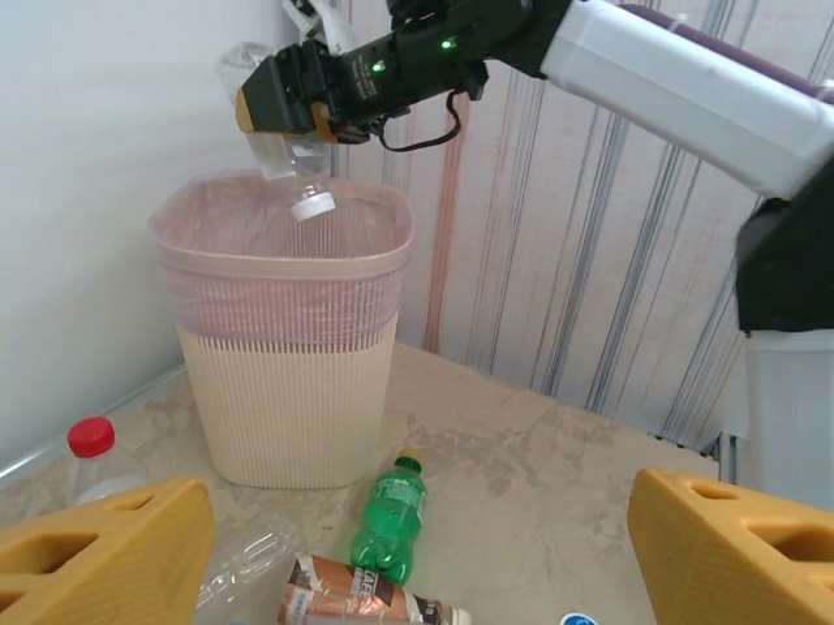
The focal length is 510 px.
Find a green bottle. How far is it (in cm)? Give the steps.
Pixel: (383, 543)
Edge pixels: (368, 504), (421, 521)
Apparent size = √((421 - 368)² + (521 - 504)²) = 56 px
True size ≈ 5.6 cm
Distance from the camera = focal length · true size / apparent size = 510 · 5.6 / 56 = 51.0 cm
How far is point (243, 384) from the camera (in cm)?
50.7
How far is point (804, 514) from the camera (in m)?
0.070
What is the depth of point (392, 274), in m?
0.473
